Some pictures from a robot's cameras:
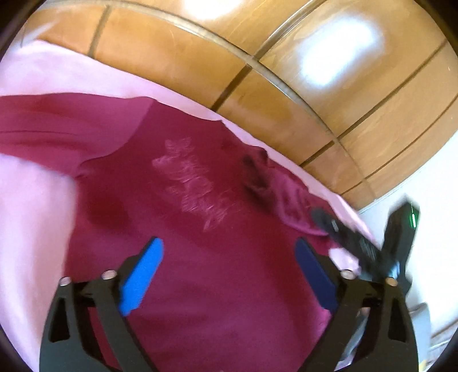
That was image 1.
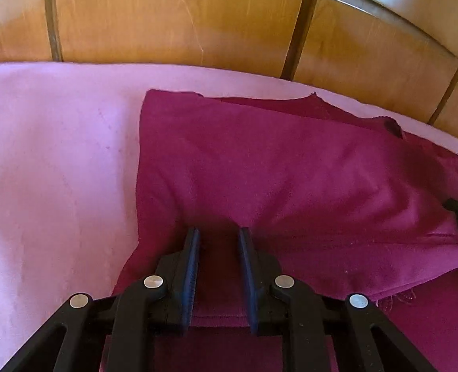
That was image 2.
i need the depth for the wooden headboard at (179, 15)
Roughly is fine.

approx. 27 centimeters

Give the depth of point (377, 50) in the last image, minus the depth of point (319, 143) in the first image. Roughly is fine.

-23 centimeters

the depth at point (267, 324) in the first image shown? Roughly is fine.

approx. 15 centimeters

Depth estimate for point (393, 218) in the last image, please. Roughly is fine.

approx. 15 centimeters

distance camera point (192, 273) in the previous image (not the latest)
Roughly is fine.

approx. 15 centimeters

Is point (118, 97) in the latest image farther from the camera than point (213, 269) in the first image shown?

yes

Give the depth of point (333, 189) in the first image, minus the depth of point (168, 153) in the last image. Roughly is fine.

62 centimeters

